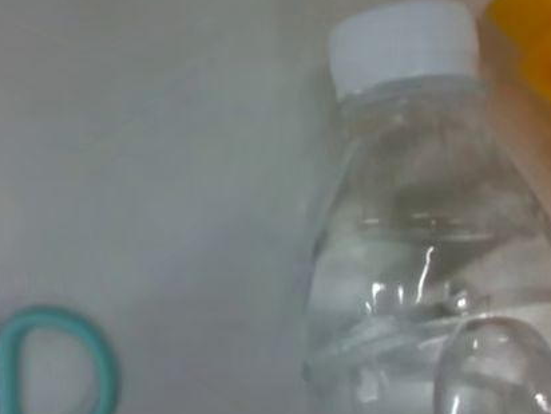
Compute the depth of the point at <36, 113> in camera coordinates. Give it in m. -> It's 0.195 m away.
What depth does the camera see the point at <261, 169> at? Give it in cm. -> 20.1 cm from the camera.
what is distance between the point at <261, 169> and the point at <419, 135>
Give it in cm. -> Around 4.0 cm.
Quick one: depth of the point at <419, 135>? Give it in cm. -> 18.9 cm, roughly.
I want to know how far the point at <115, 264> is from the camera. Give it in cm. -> I'd estimate 19.5 cm.
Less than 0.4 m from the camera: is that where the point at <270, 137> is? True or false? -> True.
